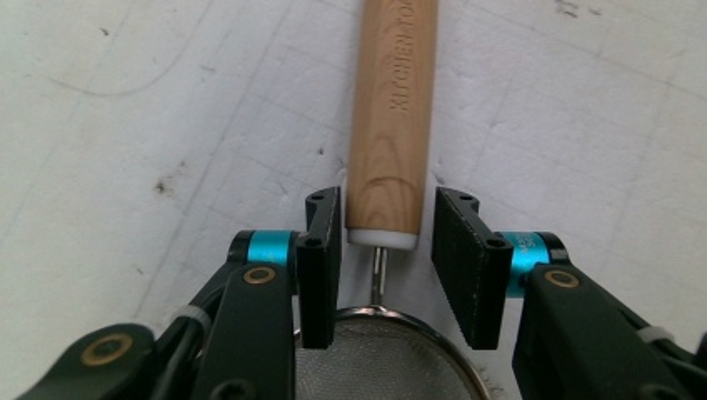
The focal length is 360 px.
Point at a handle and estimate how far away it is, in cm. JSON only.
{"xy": [399, 27], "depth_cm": 9.0}
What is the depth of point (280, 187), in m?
0.115
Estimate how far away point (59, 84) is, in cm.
12.0
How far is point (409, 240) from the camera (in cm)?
8.3
